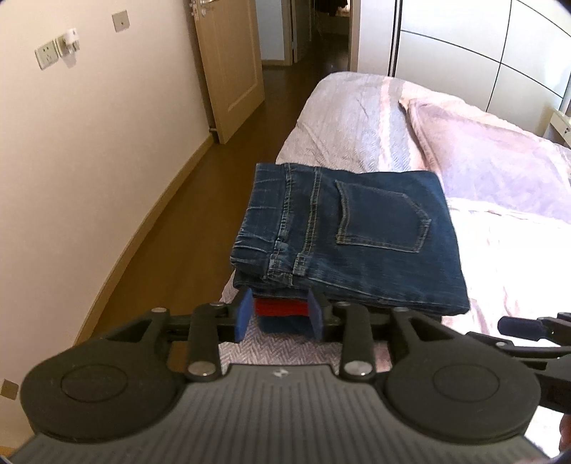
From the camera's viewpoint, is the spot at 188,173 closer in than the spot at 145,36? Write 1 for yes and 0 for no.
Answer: 0
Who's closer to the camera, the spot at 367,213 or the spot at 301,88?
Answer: The spot at 367,213
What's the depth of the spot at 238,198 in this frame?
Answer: Around 4.5 feet
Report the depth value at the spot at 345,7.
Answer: Around 9.0 feet
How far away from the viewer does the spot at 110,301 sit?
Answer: Around 3.5 feet
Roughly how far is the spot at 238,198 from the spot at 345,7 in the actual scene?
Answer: Around 11.7 feet
